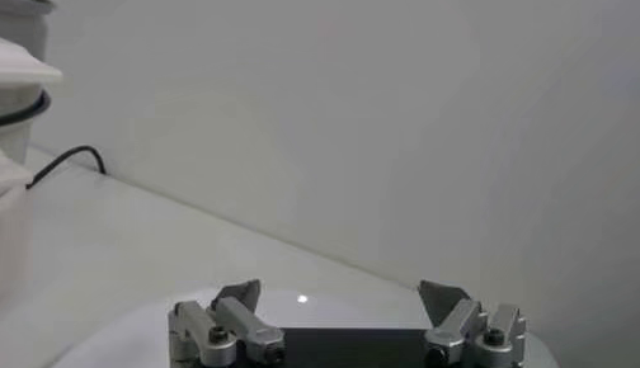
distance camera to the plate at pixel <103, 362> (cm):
26.9
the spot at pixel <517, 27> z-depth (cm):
43.5
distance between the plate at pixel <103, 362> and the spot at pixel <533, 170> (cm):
44.7
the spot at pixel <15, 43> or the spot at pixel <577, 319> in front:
spot at pixel <15, 43>
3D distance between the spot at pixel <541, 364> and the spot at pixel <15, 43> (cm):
54.7
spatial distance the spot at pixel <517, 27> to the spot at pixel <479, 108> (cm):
9.0
